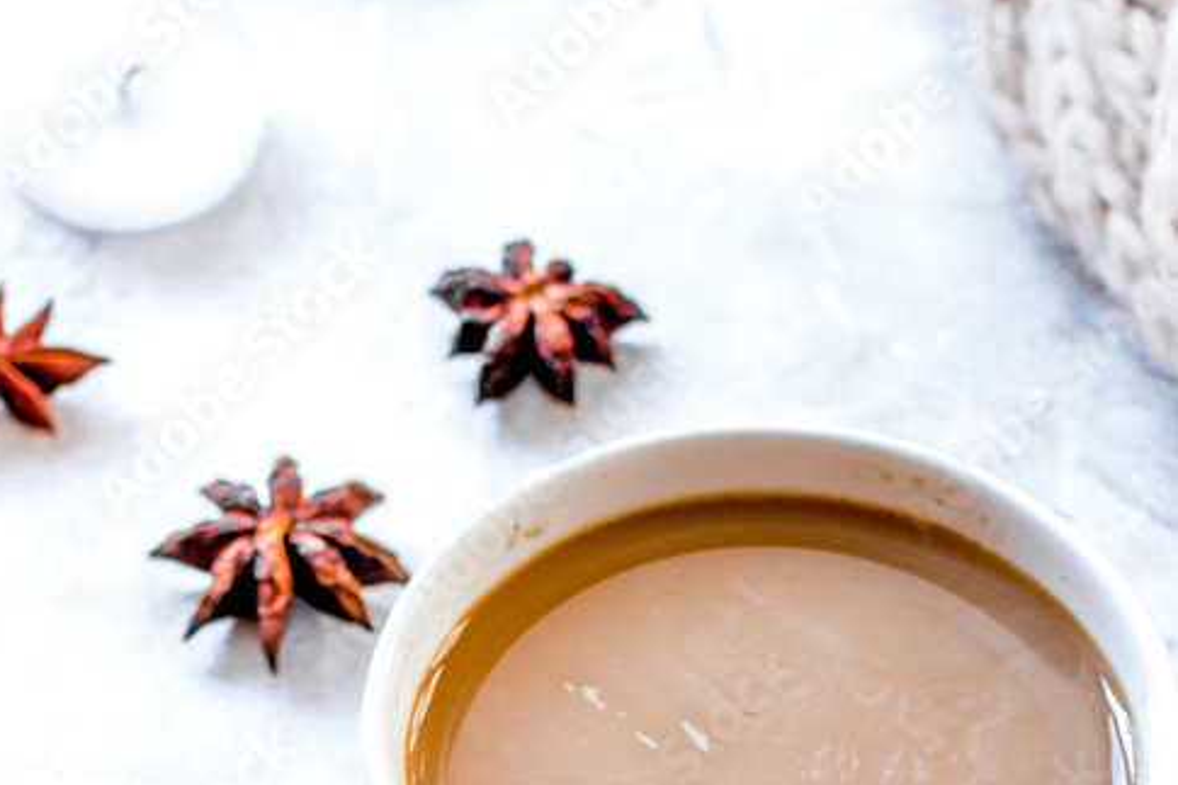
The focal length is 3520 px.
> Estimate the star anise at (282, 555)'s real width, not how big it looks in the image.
~3.1 cm
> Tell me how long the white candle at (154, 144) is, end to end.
~3.8 cm
